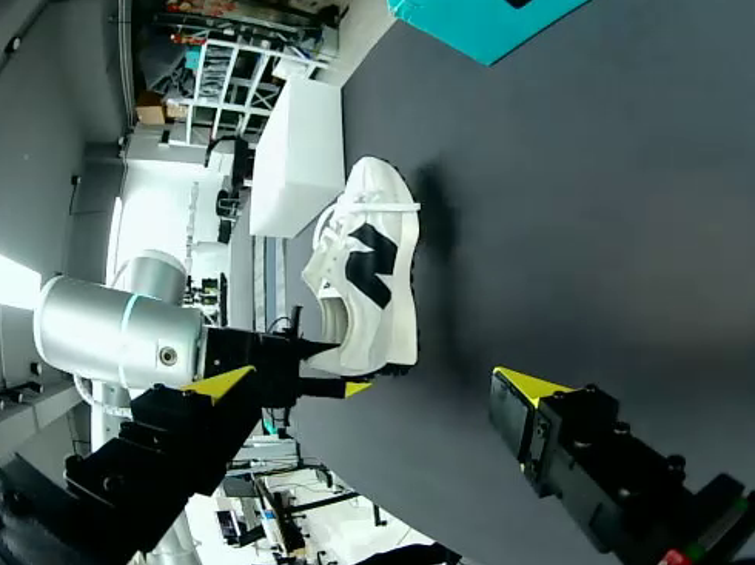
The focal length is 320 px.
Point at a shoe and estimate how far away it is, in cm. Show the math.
Location: (364, 239)
Endpoints: (307, 266), (410, 268)
Apparent size = √((410 - 307)² + (268 - 266)²) = 103 px
Real size ≈ 12.6 cm
Distance = focal length · real size / apparent size = 320 · 12.6 / 103 = 39.1 cm
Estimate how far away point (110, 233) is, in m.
3.614
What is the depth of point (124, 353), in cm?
21.6
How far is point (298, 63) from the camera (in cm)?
311.3
